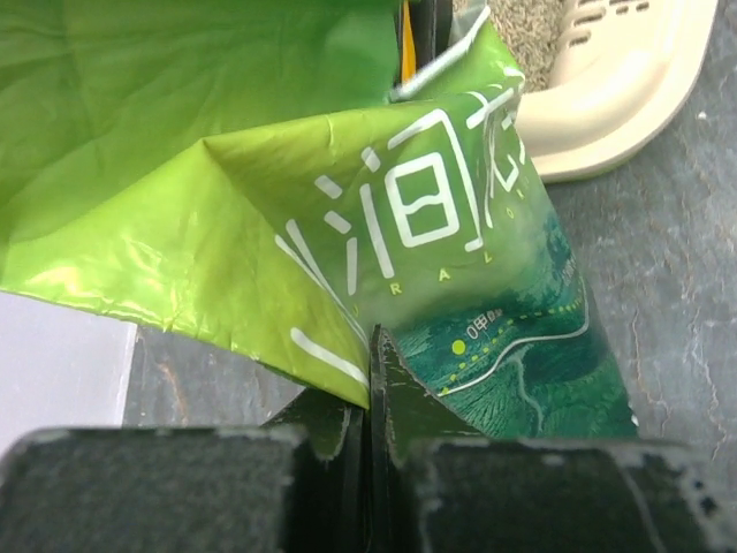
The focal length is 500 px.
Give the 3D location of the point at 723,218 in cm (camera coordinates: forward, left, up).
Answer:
(28.9, -21.0, 3.4)

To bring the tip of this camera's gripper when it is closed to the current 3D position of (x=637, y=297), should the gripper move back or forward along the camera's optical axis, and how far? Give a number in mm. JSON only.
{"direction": "forward", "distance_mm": 158}

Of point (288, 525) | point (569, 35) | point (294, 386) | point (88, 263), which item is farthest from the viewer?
point (294, 386)

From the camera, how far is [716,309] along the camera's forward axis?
0.929ft

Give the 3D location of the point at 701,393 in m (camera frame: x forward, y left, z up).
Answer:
(0.280, -0.192, -0.067)

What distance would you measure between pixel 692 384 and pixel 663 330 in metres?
0.034

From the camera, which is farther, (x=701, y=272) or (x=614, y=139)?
(x=701, y=272)

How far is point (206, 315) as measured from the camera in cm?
7.8

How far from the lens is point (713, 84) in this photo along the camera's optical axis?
30.4 centimetres

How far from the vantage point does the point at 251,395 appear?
0.480 metres

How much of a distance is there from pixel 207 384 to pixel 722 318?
44.9 cm

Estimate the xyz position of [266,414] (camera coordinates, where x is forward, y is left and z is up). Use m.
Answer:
(0.466, 0.095, -0.129)

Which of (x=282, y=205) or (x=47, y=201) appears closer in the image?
(x=47, y=201)

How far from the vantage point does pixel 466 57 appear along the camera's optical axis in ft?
0.503

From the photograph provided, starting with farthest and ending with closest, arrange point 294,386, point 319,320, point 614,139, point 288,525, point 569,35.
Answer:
point 294,386
point 569,35
point 614,139
point 319,320
point 288,525

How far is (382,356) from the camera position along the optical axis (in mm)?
117

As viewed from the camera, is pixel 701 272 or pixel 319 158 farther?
pixel 701 272

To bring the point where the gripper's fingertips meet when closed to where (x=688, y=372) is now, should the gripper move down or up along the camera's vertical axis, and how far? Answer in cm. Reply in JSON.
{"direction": "down", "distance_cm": 3.7}

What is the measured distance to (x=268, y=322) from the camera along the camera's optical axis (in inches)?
3.37

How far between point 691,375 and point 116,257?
1.030 ft

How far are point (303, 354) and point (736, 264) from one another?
0.971 feet

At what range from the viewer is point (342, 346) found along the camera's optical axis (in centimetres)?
10.1

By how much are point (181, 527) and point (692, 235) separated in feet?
1.115

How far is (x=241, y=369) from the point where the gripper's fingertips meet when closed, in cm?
37.6

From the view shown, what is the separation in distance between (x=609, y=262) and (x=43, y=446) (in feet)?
1.109

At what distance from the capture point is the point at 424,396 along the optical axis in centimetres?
9.4

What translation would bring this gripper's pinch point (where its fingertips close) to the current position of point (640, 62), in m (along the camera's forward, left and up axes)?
(0.087, -0.131, 0.122)
